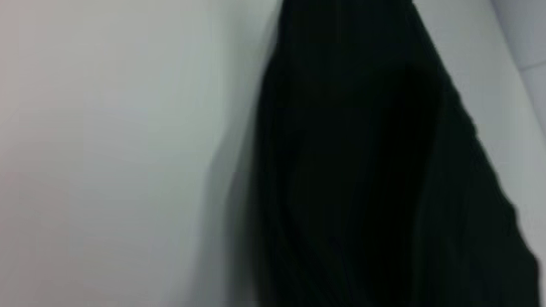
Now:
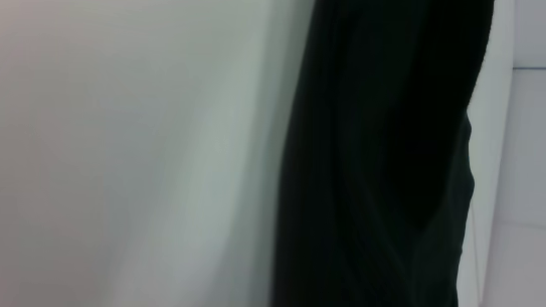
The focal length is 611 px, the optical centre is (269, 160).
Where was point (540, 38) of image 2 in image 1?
out of view
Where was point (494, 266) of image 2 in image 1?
out of view
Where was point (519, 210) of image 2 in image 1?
out of view
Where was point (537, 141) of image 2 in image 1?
out of view
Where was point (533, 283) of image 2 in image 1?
out of view
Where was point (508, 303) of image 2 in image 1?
out of view
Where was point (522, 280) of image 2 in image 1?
out of view
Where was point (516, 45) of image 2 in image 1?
out of view
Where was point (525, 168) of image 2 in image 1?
out of view
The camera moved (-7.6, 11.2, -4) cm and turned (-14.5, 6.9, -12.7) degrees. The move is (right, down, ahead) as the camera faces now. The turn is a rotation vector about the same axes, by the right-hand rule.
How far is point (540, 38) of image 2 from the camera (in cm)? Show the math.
Same point in image 1: out of view, so can't triangulate
Depth by eye ≈ 123.1 cm
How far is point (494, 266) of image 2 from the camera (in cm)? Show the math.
Same point in image 1: out of view, so can't triangulate
Depth by eye ≈ 108.2 cm
